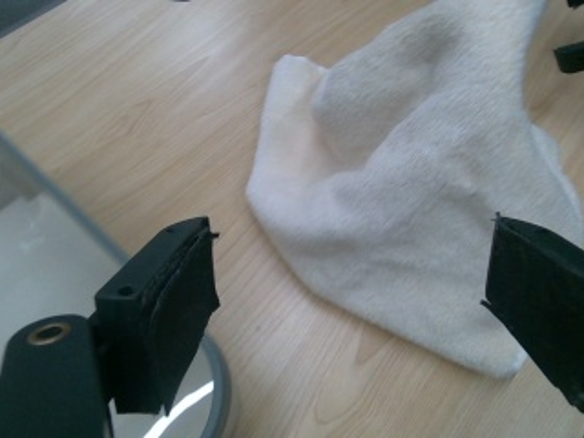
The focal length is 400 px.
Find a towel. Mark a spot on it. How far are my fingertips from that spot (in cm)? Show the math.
Where the fingertips would meet: at (344, 245), depth ≈ 11.4 cm
Towel: at (402, 148), depth ≈ 20.1 cm
Forward = object depth − fingertip depth = 20.1 − 11.4 = 8.7 cm
Right of the fingertips ≈ 3.7 cm
Down from the fingertips ≈ -4.3 cm
Total distance = √(forward² + right² + down²) = √(8.7² + 3.7² + (-4.3)²) = 10.4 cm
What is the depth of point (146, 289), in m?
0.068
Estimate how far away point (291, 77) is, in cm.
34.3
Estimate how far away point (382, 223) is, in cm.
21.6
